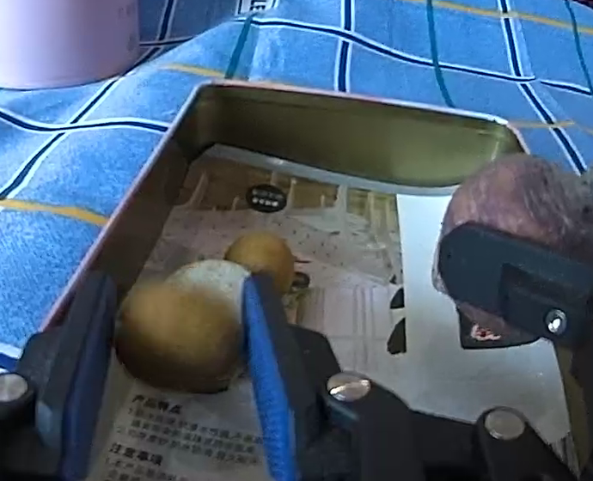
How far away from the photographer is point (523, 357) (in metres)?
0.177

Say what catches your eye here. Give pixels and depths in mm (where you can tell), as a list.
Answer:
- pale round fruit [210, 280]
- open metal tin [329, 117]: 238 mm
- dark purple fruit [521, 203]: 119 mm
- brown round fruit [180, 341]: 101 mm

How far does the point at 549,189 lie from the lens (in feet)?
0.394

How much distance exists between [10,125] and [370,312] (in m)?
0.218

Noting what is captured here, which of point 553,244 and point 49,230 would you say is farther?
point 49,230

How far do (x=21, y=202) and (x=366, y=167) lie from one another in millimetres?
163

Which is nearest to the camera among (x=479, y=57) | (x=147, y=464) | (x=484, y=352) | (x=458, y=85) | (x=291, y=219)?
(x=147, y=464)

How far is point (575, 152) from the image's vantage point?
308mm

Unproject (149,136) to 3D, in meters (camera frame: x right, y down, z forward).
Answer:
(-0.076, -0.054, 0.262)

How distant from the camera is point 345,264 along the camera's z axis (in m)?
0.211

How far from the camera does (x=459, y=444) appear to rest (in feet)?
0.260

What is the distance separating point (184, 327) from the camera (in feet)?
0.336

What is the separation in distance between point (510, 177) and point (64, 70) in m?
0.290

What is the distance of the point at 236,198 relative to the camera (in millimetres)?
233

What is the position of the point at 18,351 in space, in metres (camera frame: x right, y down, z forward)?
(-0.089, 0.040, 0.153)

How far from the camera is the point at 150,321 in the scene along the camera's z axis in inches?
4.00

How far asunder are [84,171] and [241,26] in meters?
0.197

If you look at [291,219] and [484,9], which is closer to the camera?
[291,219]
